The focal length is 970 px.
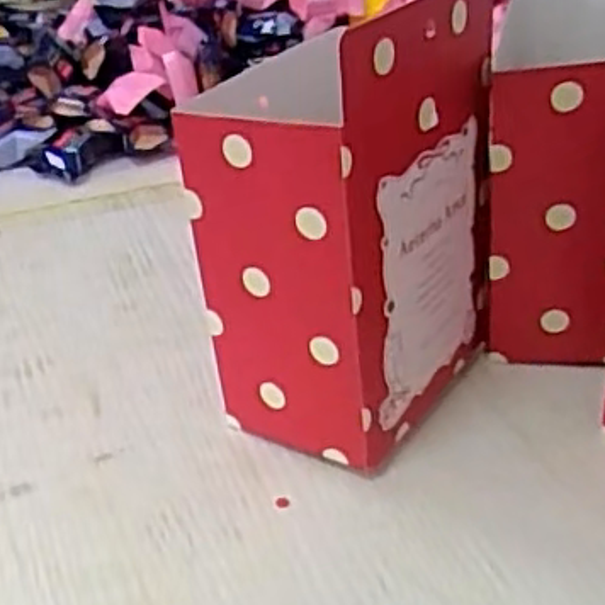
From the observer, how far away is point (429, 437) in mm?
353

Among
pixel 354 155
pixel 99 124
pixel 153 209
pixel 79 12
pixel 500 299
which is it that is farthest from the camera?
pixel 79 12

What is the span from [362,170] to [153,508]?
135mm

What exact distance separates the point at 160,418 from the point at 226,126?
12.8 cm

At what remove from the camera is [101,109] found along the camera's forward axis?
593 millimetres

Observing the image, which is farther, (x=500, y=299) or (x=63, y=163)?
(x=63, y=163)

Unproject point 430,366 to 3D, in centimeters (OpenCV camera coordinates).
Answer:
(4.6, 2.3, 35.0)

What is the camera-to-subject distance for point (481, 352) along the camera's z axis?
39.1cm

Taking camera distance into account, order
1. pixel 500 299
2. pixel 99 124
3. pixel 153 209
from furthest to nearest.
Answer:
pixel 99 124
pixel 153 209
pixel 500 299

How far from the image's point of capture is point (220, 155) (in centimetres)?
30.0

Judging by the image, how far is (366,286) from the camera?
30.3cm

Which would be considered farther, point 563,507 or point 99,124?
point 99,124

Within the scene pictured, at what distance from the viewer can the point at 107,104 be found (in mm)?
590

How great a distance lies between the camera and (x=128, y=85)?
23.30 inches

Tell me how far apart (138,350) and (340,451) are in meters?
0.117

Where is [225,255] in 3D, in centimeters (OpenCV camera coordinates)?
(-2.6, -1.5, 31.9)

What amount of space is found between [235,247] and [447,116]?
0.081 m

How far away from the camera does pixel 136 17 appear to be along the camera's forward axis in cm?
66.9

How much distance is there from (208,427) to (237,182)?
105 mm

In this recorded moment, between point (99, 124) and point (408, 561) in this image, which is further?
point (99, 124)

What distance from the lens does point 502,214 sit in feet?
1.170

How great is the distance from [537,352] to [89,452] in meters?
0.179

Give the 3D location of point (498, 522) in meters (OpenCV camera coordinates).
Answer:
(0.065, 0.073, 0.319)
